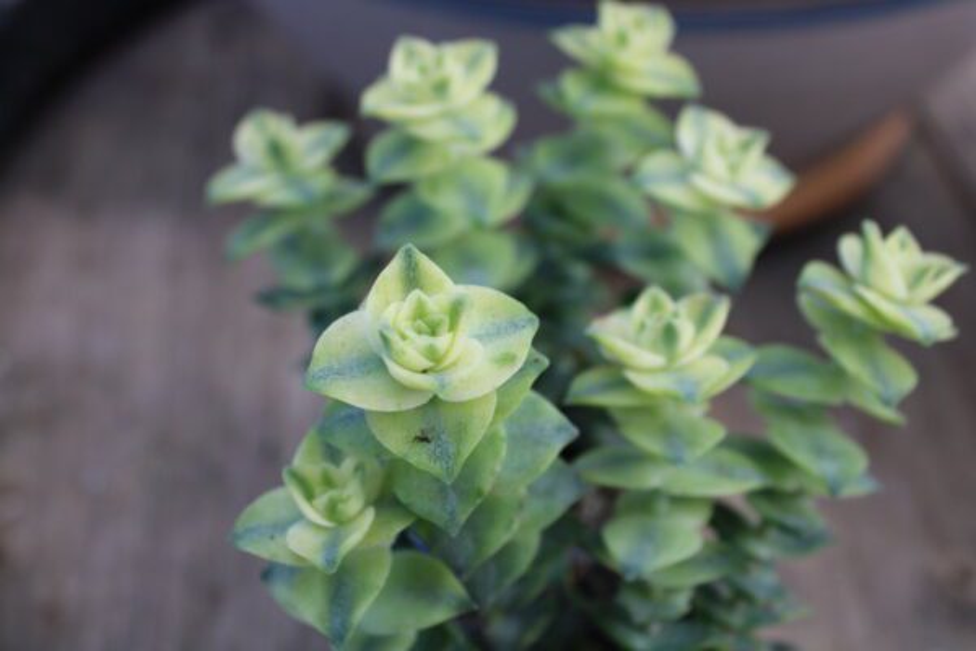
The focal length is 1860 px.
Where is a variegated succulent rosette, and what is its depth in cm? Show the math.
Pixel: (714, 166)
Endpoints: (640, 163), (791, 174)
Size in pixels = √((791 − 640)² + (174 − 163)²) = 151 px
Actual size ≈ 1.8 cm
Depth = focal length × actual size / size in pixels = 1860 × 1.8 / 151 = 22.2 cm
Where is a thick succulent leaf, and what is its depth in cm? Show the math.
Pixel: (435, 433)
Endpoints: (378, 440), (487, 427)
Size in pixels = √((487 − 378)² + (440 − 427)²) = 110 px
Actual size ≈ 1.1 cm
Depth = focal length × actual size / size in pixels = 1860 × 1.1 / 110 = 18.6 cm
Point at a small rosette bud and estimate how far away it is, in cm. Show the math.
Pixel: (662, 352)
Endpoints: (573, 384), (744, 344)
Size in pixels = √((744 − 573)² + (384 − 344)²) = 176 px
Actual size ≈ 1.9 cm
Depth = focal length × actual size / size in pixels = 1860 × 1.9 / 176 = 20.1 cm
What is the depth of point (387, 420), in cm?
18.2
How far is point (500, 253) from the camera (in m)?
0.23
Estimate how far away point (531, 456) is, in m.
0.19
